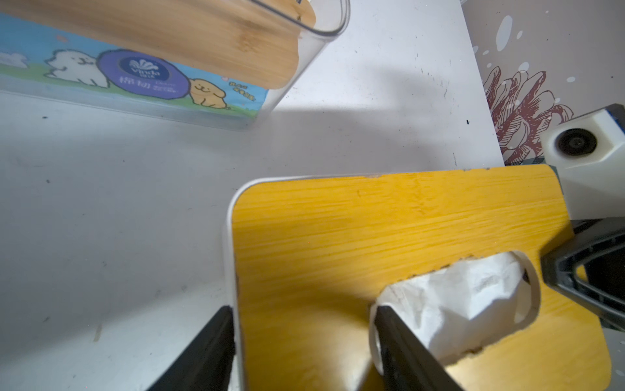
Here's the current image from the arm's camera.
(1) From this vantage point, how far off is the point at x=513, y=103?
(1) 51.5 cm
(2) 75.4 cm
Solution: 1
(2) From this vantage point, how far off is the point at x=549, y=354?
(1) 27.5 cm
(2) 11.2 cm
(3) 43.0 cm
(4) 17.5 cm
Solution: 2
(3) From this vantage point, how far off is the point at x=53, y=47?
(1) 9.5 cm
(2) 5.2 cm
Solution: 1
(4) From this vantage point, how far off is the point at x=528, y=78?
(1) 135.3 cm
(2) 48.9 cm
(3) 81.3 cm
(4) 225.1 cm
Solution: 2
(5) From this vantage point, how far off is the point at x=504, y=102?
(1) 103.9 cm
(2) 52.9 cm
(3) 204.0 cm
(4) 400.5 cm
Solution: 2
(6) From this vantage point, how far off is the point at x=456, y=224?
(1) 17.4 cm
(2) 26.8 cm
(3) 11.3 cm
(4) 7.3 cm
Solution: 3
